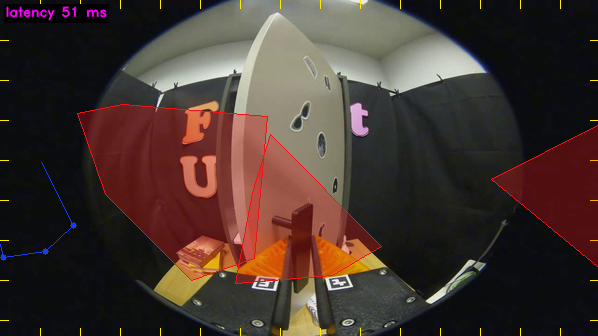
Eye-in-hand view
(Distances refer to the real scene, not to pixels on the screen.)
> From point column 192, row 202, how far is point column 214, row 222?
About 191 millimeters
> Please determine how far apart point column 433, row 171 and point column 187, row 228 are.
About 1606 millimeters
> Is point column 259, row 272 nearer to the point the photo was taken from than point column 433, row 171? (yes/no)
Yes
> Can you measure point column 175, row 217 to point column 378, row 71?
About 2326 millimeters
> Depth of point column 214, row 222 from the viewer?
About 733 millimeters
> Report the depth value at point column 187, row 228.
About 708 millimeters
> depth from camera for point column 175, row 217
About 678 millimeters
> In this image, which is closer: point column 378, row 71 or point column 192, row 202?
Point column 192, row 202
